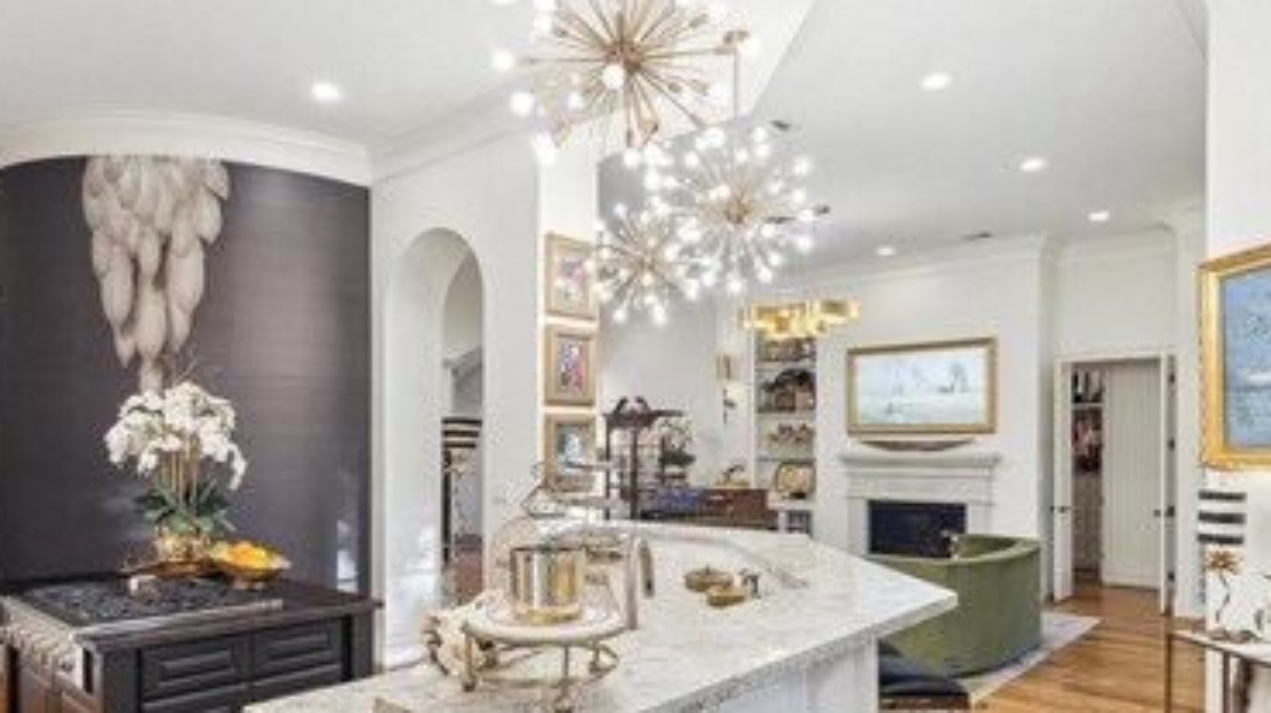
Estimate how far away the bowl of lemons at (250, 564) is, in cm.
339.3
